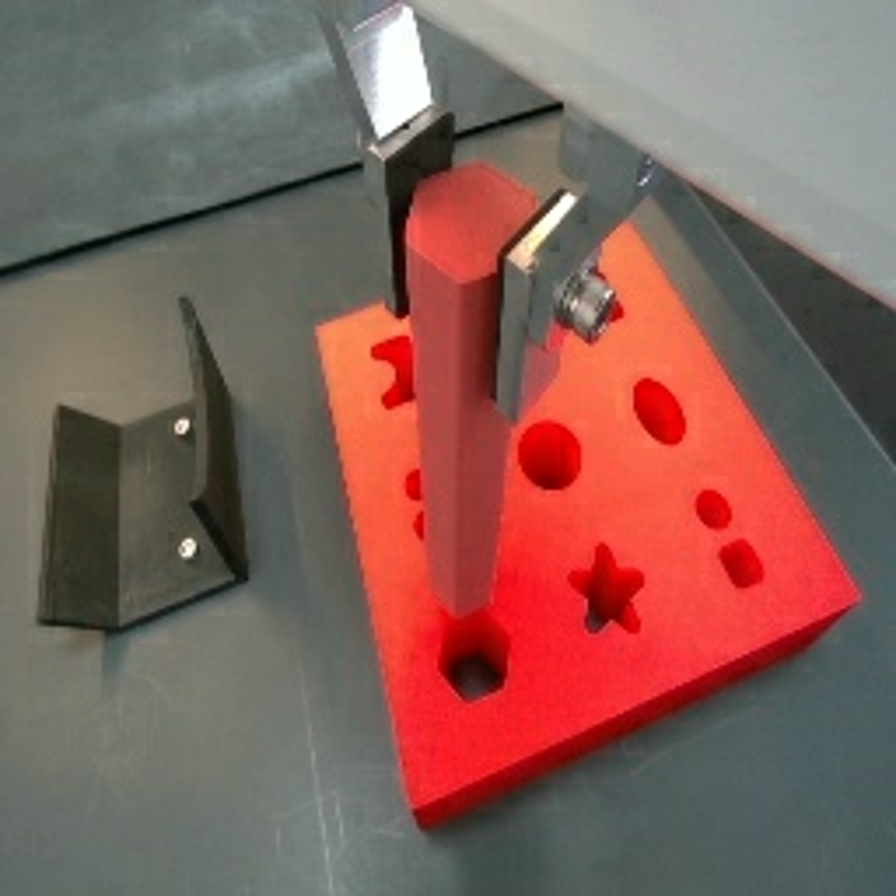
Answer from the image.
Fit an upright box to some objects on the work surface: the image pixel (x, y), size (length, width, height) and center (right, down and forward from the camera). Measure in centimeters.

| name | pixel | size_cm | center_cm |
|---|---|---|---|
| black angled bracket | [145, 516] | [11.5, 10.9, 6.7] | [-18.7, 1.2, 32.9] |

